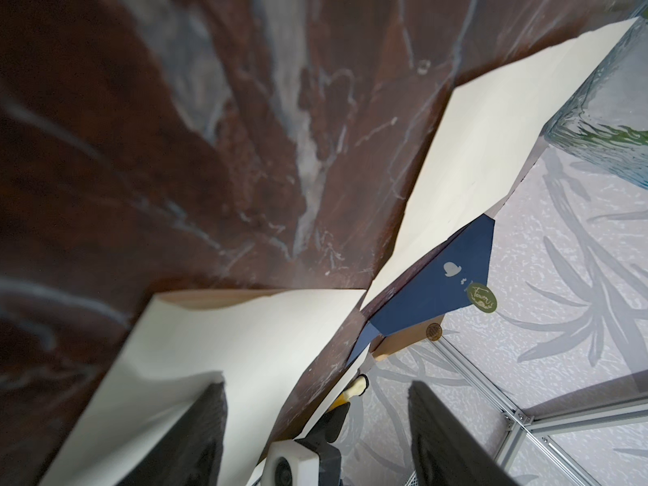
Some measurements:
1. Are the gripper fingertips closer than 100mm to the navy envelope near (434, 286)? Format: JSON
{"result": false}
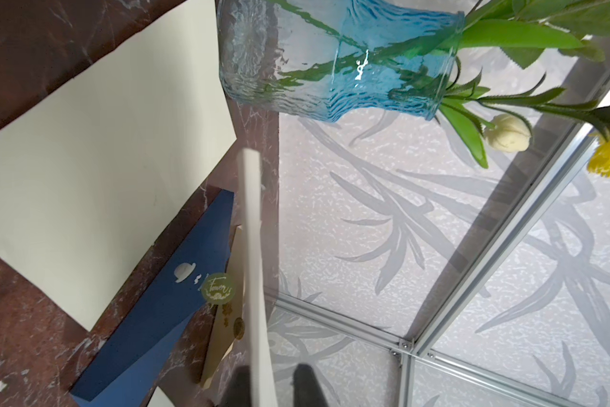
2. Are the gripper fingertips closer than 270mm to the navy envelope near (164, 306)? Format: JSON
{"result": true}
